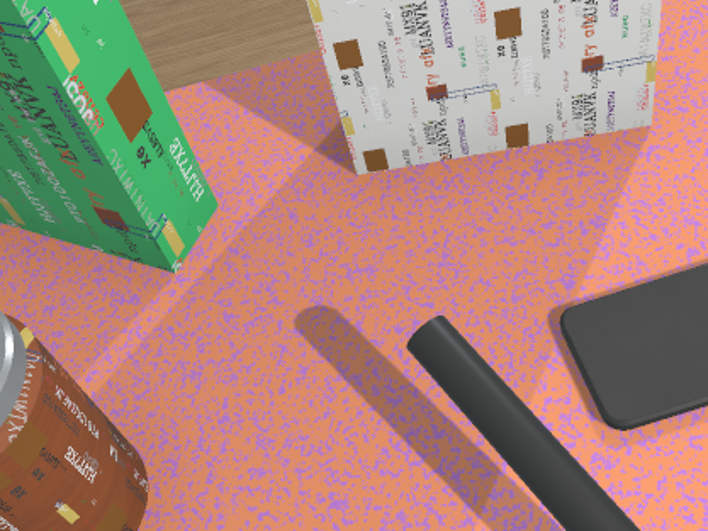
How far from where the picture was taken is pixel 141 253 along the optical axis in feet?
1.768

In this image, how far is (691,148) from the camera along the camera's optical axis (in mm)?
522

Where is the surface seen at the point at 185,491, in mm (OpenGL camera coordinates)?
(-83, -112, -459)

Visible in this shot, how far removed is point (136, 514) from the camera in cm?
44.2

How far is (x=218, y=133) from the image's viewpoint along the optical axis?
1.985ft

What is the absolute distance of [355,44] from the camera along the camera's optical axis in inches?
18.87

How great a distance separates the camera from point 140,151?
48.5 centimetres

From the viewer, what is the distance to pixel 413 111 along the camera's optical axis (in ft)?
1.702

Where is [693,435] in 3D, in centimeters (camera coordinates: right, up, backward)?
(15.2, -7.6, -42.8)

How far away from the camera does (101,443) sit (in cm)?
41.0

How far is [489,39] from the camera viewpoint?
481 millimetres
